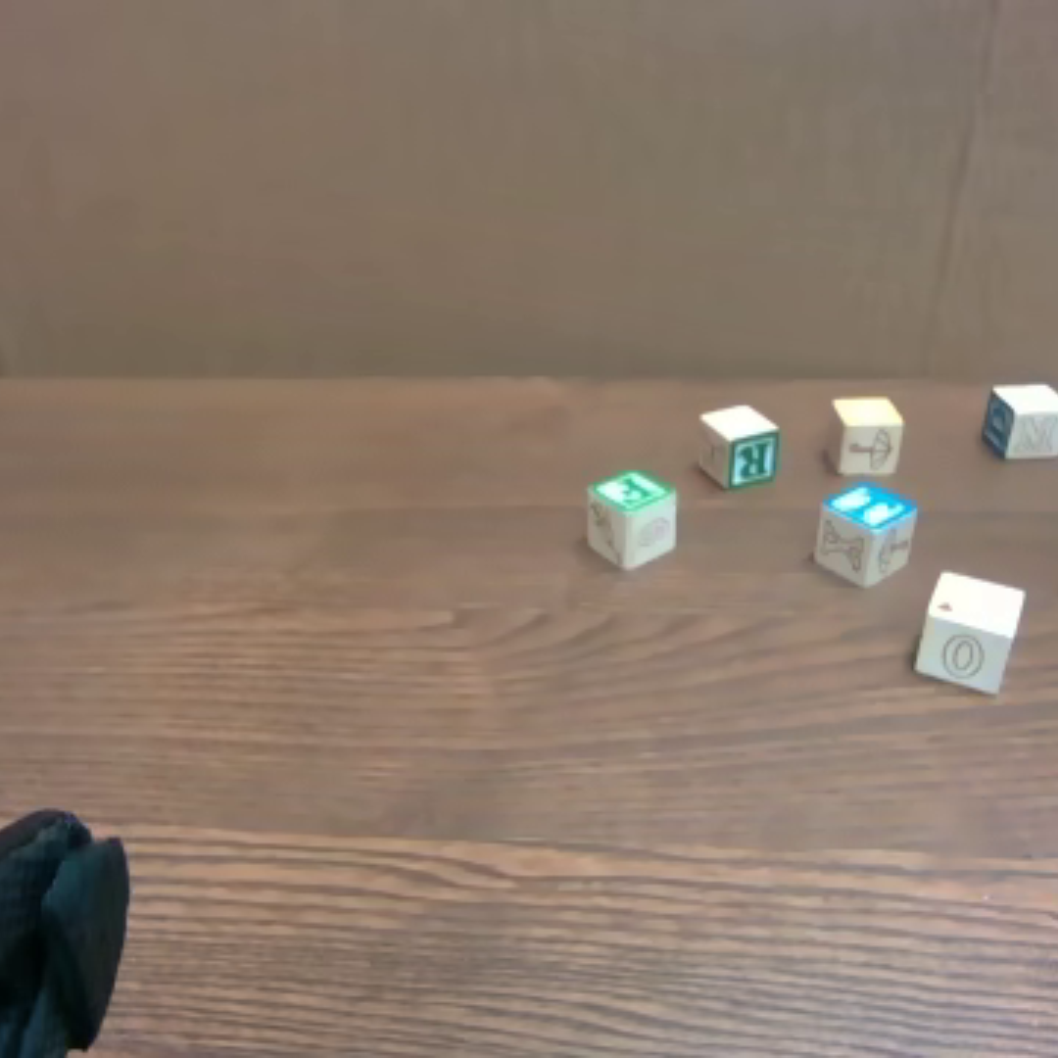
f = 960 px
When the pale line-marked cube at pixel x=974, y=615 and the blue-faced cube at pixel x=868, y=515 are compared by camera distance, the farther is the blue-faced cube.
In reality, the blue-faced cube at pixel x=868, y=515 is 0.039 metres wide.
